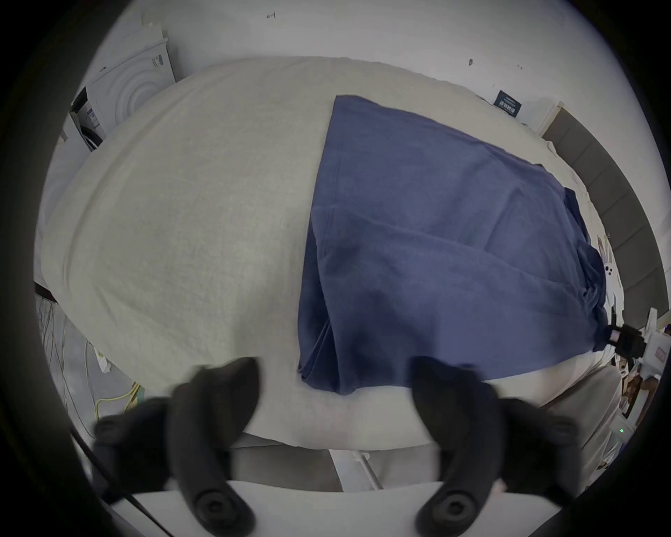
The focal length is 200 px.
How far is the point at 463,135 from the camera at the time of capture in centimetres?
25.1

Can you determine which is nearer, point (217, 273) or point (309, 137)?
point (217, 273)

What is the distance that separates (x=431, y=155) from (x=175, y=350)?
35.3 centimetres

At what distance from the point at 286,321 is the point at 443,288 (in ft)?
0.45

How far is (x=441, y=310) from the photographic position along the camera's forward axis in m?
0.16

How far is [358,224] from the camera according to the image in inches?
6.87

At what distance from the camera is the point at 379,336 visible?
0.14 m

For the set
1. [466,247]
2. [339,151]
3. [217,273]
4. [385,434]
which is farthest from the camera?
[339,151]

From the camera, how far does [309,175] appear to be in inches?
6.99

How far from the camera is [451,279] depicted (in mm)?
166

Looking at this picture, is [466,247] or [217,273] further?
[466,247]

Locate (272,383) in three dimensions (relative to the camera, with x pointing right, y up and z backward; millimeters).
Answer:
(-42, -75, -112)

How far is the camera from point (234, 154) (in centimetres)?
18.6

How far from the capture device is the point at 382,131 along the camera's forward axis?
0.22m

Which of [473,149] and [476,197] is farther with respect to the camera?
[473,149]

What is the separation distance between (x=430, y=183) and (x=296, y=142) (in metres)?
0.17

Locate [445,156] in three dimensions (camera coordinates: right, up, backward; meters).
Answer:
(0.154, 0.159, -0.221)

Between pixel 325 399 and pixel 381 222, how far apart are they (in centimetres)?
15.5

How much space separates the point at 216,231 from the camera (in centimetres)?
14.8

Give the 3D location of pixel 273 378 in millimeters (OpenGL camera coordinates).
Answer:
(-41, -72, -113)

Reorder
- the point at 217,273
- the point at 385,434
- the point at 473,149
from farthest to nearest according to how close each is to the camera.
the point at 473,149 → the point at 217,273 → the point at 385,434

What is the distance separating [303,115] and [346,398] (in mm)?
328

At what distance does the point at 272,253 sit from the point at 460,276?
0.17 meters
